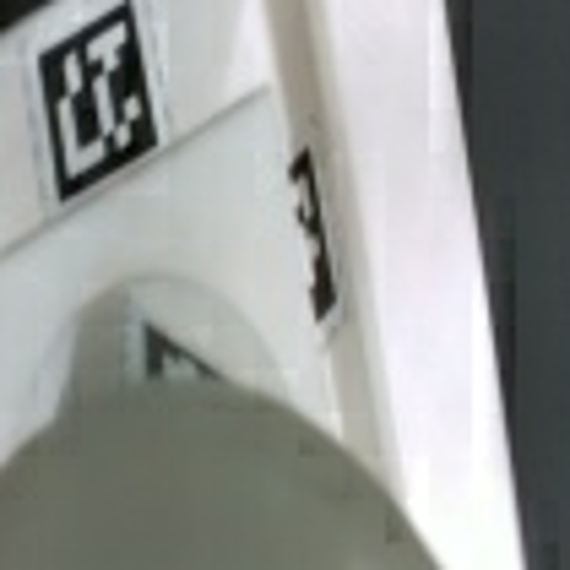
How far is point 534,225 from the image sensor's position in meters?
0.20

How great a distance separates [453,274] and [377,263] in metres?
0.01

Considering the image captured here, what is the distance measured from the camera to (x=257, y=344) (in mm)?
128

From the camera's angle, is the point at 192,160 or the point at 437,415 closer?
the point at 192,160

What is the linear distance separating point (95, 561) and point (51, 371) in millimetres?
55

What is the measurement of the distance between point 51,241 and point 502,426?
0.10m

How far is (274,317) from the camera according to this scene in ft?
0.43

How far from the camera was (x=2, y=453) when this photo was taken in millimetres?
126

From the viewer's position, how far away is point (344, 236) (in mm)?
177

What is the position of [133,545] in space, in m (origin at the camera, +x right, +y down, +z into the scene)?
(-0.012, 0.012, 0.069)

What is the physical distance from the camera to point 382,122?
164mm

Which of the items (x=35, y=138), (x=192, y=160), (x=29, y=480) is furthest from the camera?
(x=35, y=138)

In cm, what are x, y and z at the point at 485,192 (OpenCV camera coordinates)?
(4.5, -1.2, 20.2)

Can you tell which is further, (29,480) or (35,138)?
(35,138)

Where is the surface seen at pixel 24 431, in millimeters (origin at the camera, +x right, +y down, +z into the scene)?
(-39, 12, 125)

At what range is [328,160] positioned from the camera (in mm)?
178

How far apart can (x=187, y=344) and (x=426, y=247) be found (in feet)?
0.22

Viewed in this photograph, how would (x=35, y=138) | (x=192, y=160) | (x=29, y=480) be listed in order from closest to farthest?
1. (x=29, y=480)
2. (x=192, y=160)
3. (x=35, y=138)

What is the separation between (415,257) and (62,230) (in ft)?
0.24

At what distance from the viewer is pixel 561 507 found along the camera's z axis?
0.22 m

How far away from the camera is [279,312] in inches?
5.14
